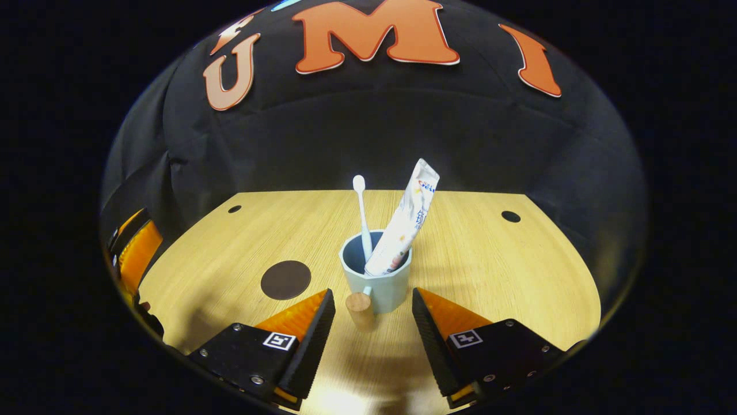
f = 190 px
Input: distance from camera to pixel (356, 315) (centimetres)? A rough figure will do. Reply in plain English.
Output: Depth: 13 centimetres.
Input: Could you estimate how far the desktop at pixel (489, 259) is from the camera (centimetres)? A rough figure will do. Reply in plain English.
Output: It's roughly 25 centimetres from the lens.
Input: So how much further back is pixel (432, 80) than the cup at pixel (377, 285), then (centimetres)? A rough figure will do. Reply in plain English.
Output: Roughly 11 centimetres.
